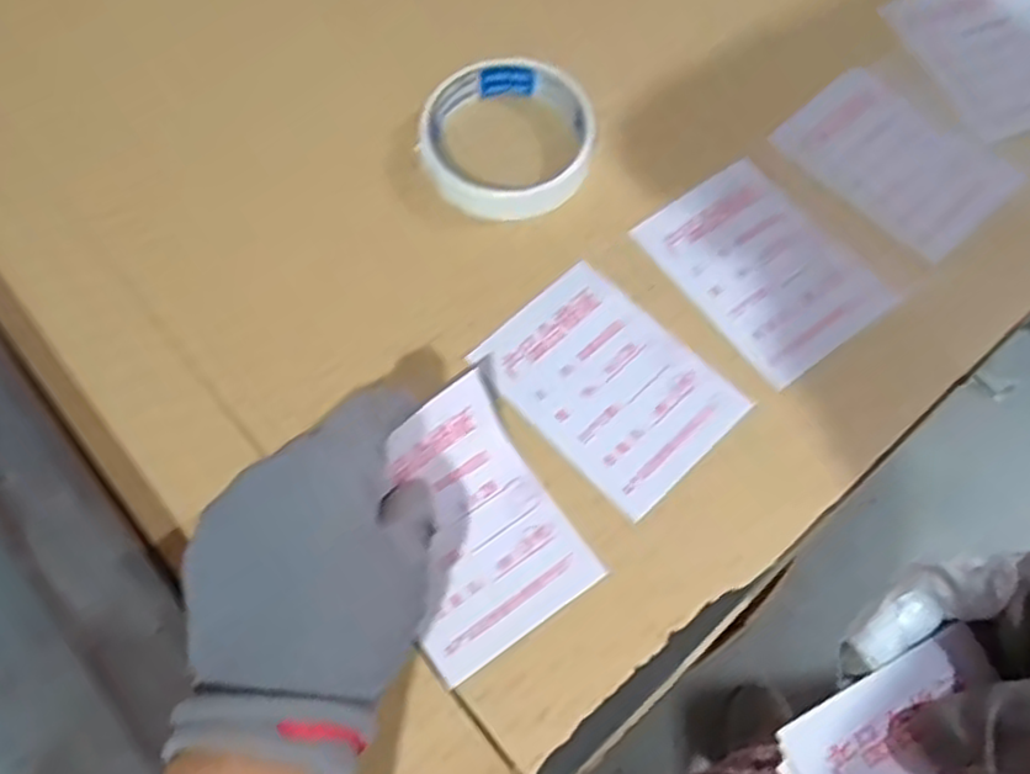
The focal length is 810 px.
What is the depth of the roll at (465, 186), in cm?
41.4
